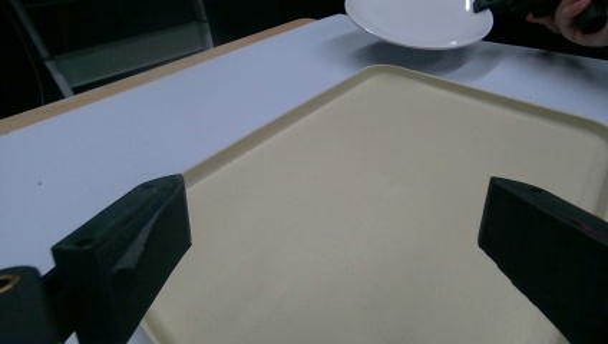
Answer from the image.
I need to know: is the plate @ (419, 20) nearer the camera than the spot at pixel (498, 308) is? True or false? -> false
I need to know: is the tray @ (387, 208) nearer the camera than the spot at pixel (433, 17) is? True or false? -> true
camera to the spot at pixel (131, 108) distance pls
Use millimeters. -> approx. 381 millimeters
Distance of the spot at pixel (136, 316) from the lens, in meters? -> approx. 0.07 meters
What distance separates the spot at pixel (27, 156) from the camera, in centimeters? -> approx. 31 centimeters
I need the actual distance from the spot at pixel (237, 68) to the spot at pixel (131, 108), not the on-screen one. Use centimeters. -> approx. 16 centimeters
